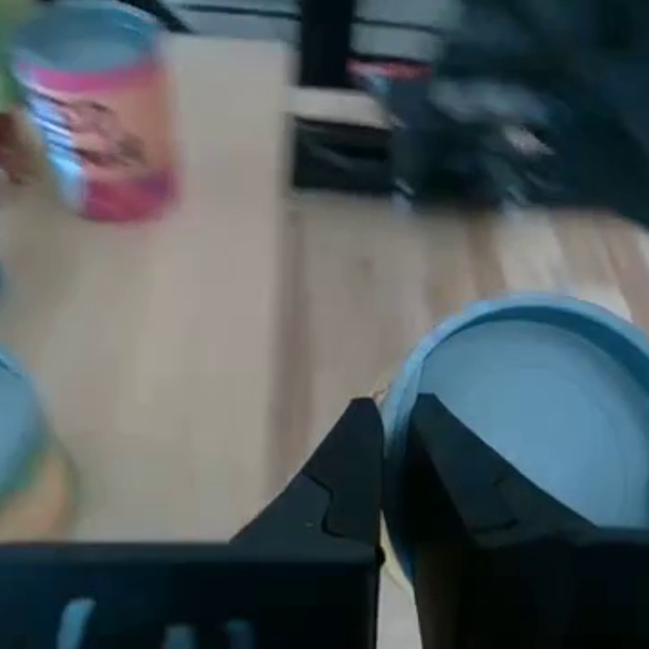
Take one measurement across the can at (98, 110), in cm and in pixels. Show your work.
True size: about 6.3 cm
Edges: (31, 117), (170, 103)
Apparent size = sqrt((170 - 31)^2 + (117 - 103)^2) = 140 px
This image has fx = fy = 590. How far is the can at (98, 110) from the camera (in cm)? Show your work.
Depth = focal length * true size / apparent size = 590 * 6.3 / 140 = 26.6 cm
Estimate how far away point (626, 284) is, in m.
0.49
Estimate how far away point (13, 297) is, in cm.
26.3
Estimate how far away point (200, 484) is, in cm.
20.9
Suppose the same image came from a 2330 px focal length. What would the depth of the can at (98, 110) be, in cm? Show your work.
Depth = focal length * true size / apparent size = 2330 * 6.3 / 140 = 104.8 cm
